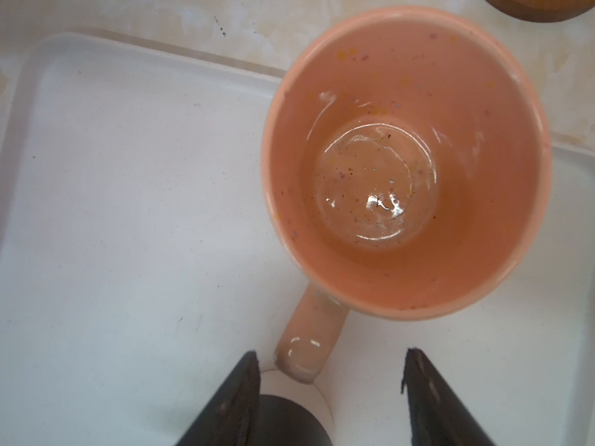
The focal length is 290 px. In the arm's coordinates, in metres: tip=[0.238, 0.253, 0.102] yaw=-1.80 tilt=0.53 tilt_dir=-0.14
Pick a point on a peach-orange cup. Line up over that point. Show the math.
Peach-orange cup: pixel (402, 162)
Spot straight below the gripper: (338, 300)
Error right in the picture ≈ 0.037 m
Error up in the picture ≈ 0.078 m
Picture right, in the arm's axes = (cos(yaw), sin(yaw)) = (cos(-1.80), sin(-1.80)) = (-0.227, -0.974)
Picture up, in the arm's axes = (-sin(yaw), cos(yaw)) = (0.974, -0.227)
Move = error right * picture right + error up * picture up = 0.037 * (-0.227, -0.974) + 0.078 * (0.974, -0.227) = (0.068, -0.054) m
Goal = tip + move = (0.238, 0.253) + (0.068, -0.054) = (0.306, 0.199) m
Length of the move = sqrt(0.068^2 + (-0.054)^2) = 0.087 m
Lined up before the move (within 0.02 m)? 0.087 >= 0.02, so no
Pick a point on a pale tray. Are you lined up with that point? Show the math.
Pale tray: pixel (89, 222)
Spot straight below the gripper: (338, 300)
Error right in the picture ≈ -0.162 m
Error up in the picture ≈ 0.044 m
Picture right, in the arm's axes = (cos(yaw), sin(yaw)) = (cos(-1.80), sin(-1.80)) = (-0.227, -0.974)
Picture up, in the arm's axes = (-sin(yaw), cos(yaw)) = (0.974, -0.227)
Move = error right * picture right + error up * picture up = -0.162 * (-0.227, -0.974) + 0.044 * (0.974, -0.227) = (0.080, 0.148) m
Goal = tip + move = (0.238, 0.253) + (0.080, 0.148) = (0.318, 0.401) m
Length of the move = sqrt(0.080^2 + 0.148^2) = 0.168 m
Lined up (within 0.02 m)? 0.168 >= 0.02, so no
